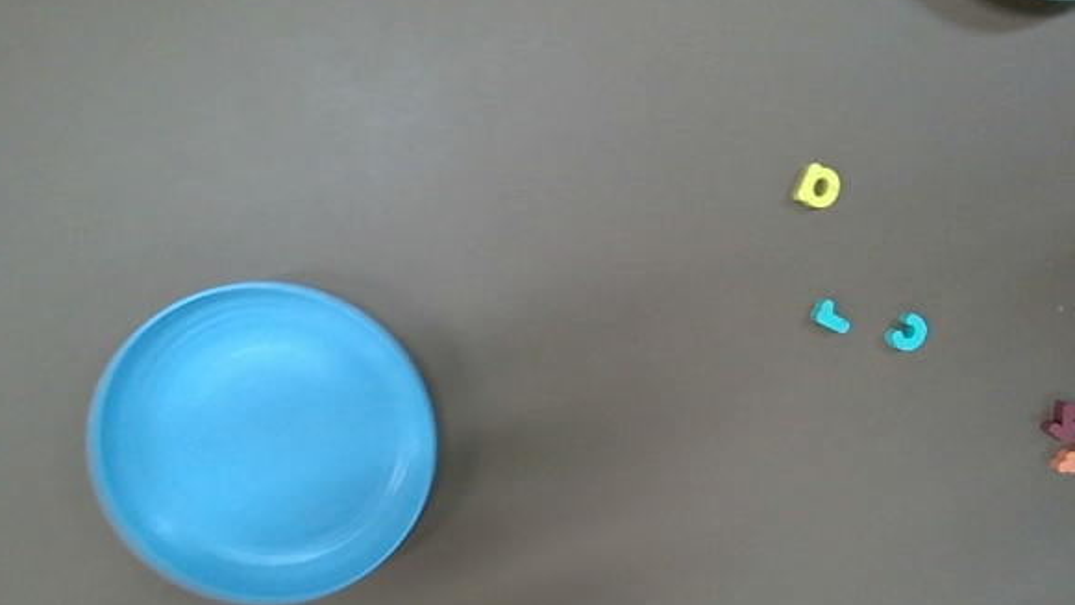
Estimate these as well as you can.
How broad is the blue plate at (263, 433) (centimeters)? 19.9 cm
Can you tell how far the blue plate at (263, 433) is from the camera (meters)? 0.437 m
